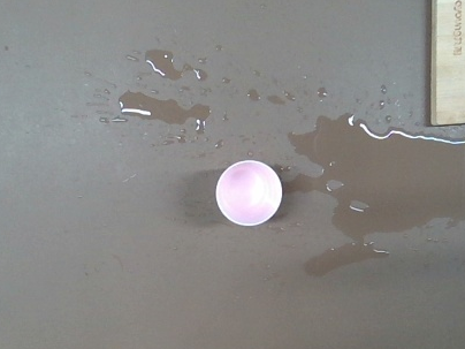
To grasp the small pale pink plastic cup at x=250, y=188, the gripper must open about 8 centimetres.
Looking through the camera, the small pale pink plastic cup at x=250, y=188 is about 56 centimetres away.
